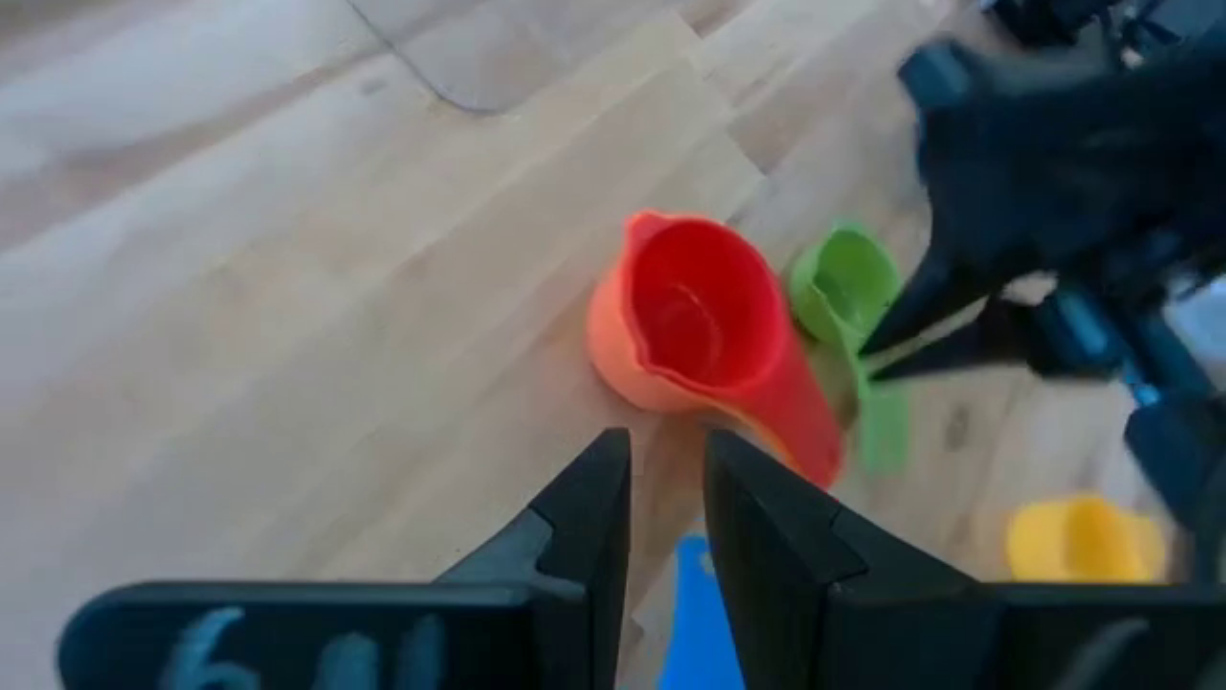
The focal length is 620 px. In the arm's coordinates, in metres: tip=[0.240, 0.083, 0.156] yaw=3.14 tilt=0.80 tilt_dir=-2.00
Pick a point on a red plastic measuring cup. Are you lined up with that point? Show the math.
Red plastic measuring cup: at (692, 338)
Going straight down, the gripper lands at: (482, 533)
Gap right in the image ≈ 0.096 m
Gap up in the image ≈ 0.097 m
Image right, in the arm's axes = (cos(yaw), sin(yaw)) = (cos(3.14), sin(3.14)) = (-1.000, 0.002)
Image up, in the arm's axes = (-sin(yaw), cos(yaw)) = (-0.002, -1.000)
Move = gap right · image right + gap up · image up = 0.096 · (-1.000, 0.002) + 0.097 · (-0.002, -1.000) = (-0.096, -0.097) m
Goal = tip + move = (0.240, 0.083) + (-0.096, -0.097) = (0.144, -0.014) m
Distance to move = √((-0.096)² + (-0.097)²) = 0.136 m
Lined up (within 0.02 m)? 0.136 ≥ 0.02, so no
